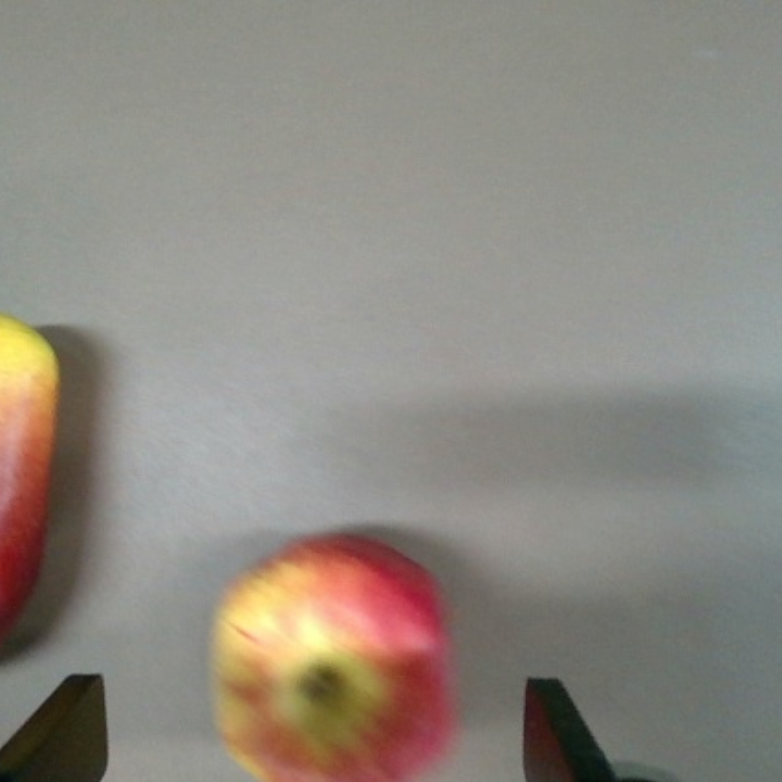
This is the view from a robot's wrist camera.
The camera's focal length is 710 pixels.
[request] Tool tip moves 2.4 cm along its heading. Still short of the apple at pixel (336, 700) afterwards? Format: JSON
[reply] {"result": false}
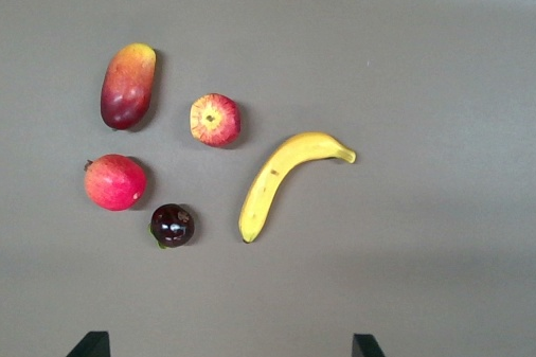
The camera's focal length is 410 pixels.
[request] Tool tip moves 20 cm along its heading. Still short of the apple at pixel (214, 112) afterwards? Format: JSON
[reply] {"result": true}
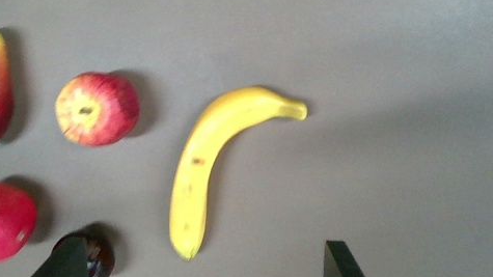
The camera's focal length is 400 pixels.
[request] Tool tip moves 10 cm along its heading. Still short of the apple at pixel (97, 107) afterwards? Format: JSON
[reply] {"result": true}
